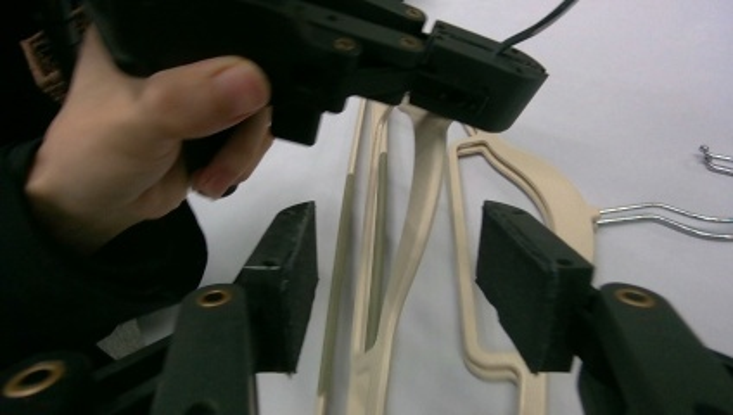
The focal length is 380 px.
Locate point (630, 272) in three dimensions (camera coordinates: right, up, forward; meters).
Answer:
(0.129, -0.031, 0.181)

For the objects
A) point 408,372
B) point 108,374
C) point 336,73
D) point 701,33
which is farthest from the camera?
point 701,33

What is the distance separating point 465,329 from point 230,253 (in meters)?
0.177

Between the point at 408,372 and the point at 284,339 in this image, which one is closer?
the point at 284,339

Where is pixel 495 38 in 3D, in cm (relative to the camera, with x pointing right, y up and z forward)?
(12.0, 15.6, 34.4)

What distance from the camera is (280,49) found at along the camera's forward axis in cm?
11.0

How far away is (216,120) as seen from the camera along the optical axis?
118 millimetres

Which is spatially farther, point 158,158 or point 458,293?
point 458,293

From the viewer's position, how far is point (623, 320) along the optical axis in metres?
0.061

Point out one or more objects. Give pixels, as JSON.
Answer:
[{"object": "cream plastic clothes hanger", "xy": [415, 242]}]

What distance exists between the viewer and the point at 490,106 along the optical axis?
5.07 inches

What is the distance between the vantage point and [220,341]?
0.193 feet

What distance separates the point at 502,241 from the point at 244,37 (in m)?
0.091

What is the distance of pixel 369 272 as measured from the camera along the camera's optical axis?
0.223 meters

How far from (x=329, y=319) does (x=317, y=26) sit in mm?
156

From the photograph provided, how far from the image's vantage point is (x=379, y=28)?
0.125 metres

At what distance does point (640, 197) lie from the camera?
0.203 meters
